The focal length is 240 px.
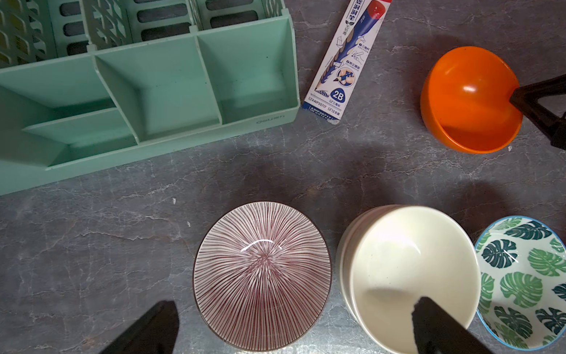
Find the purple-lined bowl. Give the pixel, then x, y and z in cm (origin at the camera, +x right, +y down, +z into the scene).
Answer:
(263, 276), at (-1.9, 9.3, 24.7)

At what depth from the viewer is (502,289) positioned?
0.279 metres

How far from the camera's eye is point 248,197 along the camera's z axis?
0.282m

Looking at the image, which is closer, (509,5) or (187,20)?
(187,20)

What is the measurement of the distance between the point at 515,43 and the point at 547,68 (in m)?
0.056

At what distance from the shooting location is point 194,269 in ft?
0.654

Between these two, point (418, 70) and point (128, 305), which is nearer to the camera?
point (128, 305)

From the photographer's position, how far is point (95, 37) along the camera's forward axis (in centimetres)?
20.6

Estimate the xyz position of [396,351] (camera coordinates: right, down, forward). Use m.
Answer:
(0.090, 0.129, 0.192)

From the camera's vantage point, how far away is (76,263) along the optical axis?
0.265m

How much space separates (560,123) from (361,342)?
0.917 feet

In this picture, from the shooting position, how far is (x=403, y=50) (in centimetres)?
31.4

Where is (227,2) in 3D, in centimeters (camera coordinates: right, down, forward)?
(-6.7, -20.3, 30.2)

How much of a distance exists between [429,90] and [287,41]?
157mm

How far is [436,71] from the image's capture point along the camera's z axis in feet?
0.847

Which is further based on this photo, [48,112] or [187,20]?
[187,20]

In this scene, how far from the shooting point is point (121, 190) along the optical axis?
0.275m

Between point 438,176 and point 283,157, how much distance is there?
196mm
